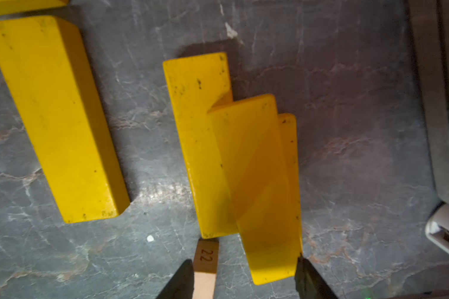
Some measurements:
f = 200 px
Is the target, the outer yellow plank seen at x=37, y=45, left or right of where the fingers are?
Left.

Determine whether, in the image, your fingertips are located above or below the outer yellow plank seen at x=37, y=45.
Below.

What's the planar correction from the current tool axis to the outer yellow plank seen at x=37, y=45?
Left: 9.1 cm and up: 9.1 cm.

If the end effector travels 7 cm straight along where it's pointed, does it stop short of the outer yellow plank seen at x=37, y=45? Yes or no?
No.

